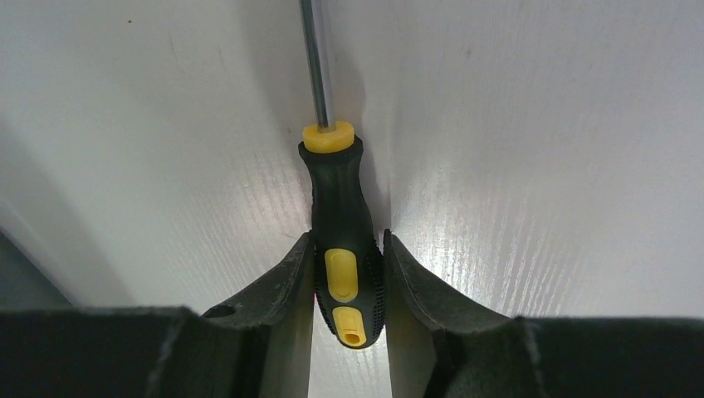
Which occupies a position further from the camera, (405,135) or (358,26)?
(405,135)

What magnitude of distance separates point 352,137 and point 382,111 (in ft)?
0.046

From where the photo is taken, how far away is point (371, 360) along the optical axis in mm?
216

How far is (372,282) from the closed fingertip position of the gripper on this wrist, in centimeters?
2.1

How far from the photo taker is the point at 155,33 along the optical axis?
0.356 feet

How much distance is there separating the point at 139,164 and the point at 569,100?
0.512 feet

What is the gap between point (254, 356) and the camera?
2.00 inches

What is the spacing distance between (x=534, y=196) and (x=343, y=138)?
80 millimetres

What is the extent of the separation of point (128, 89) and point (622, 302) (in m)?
0.232

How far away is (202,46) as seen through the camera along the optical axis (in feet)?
0.362

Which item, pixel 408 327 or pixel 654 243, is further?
pixel 654 243

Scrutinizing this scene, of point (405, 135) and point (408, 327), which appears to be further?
point (405, 135)

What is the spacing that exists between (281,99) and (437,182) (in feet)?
0.211

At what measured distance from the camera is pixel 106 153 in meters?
0.135

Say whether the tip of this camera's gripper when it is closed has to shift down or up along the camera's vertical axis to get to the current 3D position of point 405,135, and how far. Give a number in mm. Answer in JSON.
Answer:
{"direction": "up", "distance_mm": 39}

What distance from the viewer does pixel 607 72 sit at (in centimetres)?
11.0

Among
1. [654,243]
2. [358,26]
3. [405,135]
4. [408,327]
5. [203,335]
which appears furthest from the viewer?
[654,243]

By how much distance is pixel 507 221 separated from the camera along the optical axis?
5.77 inches

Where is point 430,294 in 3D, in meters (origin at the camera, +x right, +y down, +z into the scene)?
(0.018, 0.023, 0.085)

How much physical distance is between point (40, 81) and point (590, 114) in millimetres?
185

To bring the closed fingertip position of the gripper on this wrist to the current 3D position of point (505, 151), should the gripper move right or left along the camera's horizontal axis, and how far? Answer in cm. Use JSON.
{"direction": "right", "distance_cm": 5.5}

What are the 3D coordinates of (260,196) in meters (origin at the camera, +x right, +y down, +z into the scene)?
(-0.038, -0.001, 0.145)

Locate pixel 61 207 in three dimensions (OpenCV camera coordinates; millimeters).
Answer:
(-127, 4, 153)

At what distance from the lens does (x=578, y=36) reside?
4.09 inches

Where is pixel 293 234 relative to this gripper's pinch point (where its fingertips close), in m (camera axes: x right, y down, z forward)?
(-0.025, -0.002, 0.007)

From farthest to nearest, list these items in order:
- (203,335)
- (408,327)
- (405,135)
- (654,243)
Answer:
(654,243) → (405,135) → (408,327) → (203,335)

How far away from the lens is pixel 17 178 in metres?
0.144
